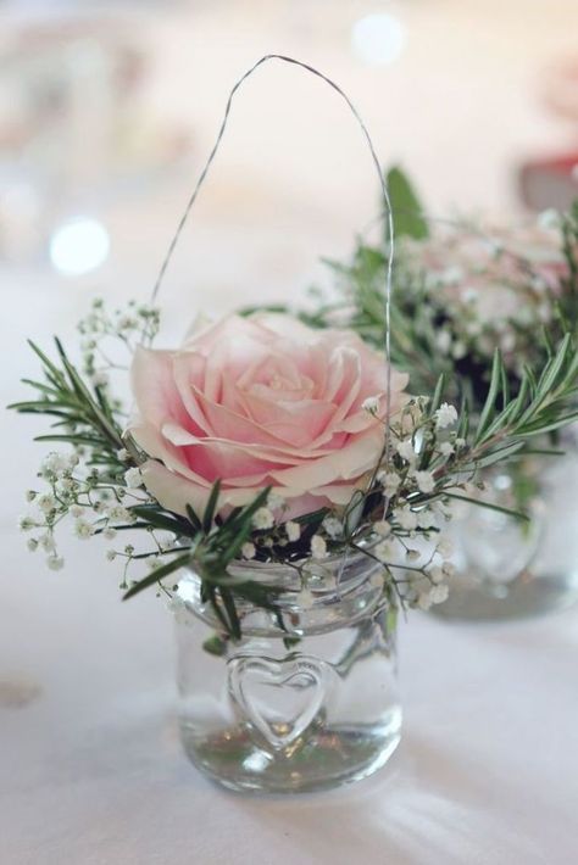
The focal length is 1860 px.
Tell me how wide the embossed heart on jar at (278, 695) is. Roughly is fine.

roughly 3 cm

How broad is the clear glass jar at (292, 681)? Roughly is fine.

roughly 8 cm

For the log: distance between the green rosemary leaf at (490, 395) and the embossed heart on jar at (278, 695)? Roughly is fine.

roughly 11 cm

What is the longest measurement of the green rosemary leaf at (490, 395)? Roughly is fine.

roughly 3 cm

